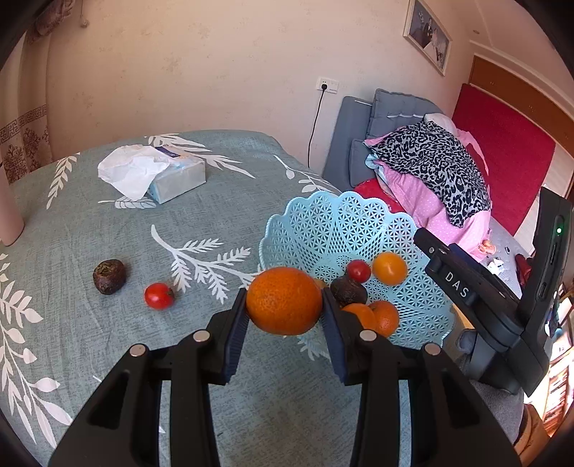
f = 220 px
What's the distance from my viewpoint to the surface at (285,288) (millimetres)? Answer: 100 millimetres
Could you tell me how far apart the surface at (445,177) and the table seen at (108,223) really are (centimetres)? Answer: 132.2 centimetres
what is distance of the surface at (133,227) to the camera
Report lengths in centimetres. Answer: 23.7 centimetres
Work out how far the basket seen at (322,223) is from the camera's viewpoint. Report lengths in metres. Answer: 0.274 metres
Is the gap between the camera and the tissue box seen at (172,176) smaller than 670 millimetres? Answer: yes
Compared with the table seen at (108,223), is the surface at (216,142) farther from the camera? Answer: yes
